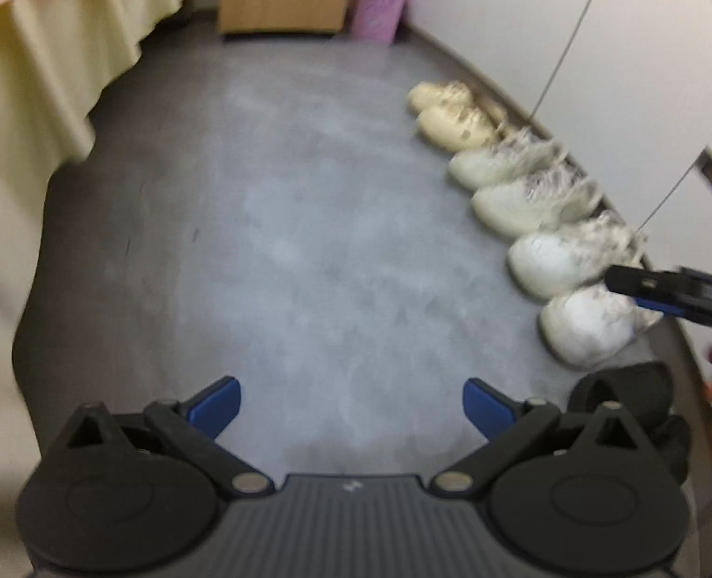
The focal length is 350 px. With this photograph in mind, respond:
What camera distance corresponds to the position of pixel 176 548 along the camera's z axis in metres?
0.04

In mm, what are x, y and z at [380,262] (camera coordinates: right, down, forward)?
(31, -33, 439)

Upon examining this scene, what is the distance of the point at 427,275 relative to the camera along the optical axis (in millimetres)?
442

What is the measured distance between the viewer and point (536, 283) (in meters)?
0.42

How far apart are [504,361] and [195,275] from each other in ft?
1.26

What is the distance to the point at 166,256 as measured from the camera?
15.11 inches

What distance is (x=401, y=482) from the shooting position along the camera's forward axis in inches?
2.33

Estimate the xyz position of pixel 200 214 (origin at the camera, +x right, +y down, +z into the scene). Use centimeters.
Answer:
(-20.9, -10.1, 42.8)

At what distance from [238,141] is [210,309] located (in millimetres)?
324

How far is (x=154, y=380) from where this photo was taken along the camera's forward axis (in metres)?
0.30

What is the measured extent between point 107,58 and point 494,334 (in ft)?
2.18

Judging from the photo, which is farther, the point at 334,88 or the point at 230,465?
the point at 334,88

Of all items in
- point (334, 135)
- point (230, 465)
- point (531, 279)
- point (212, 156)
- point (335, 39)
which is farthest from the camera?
point (335, 39)

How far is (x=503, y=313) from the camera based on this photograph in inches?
16.96

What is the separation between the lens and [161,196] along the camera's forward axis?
43.6cm

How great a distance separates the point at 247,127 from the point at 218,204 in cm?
20.7

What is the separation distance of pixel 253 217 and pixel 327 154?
7.40 inches

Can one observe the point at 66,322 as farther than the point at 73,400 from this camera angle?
Yes

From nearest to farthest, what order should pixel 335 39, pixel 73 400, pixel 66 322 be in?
pixel 73 400, pixel 66 322, pixel 335 39

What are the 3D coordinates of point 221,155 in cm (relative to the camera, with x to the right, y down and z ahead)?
(-21.6, -21.5, 50.2)

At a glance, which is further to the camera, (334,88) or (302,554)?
(334,88)

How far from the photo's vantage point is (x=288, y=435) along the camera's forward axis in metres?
0.30

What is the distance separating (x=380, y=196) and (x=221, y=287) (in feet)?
0.88
